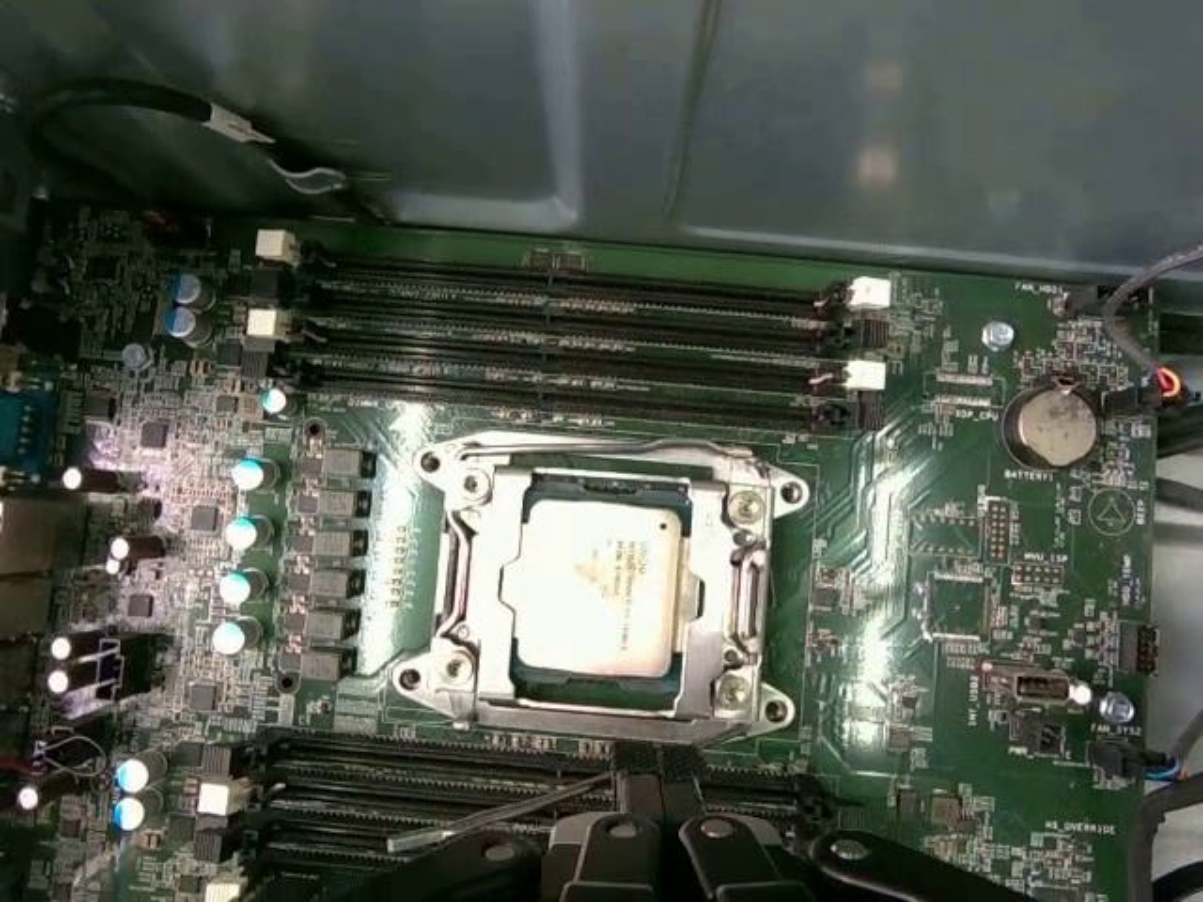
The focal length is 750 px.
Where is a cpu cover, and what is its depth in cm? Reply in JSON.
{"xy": [745, 596], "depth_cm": 18.6}
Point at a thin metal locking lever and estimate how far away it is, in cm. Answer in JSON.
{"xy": [499, 816], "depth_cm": 17.9}
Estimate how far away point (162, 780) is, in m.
0.190
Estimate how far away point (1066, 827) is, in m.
0.188
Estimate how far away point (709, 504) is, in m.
0.188
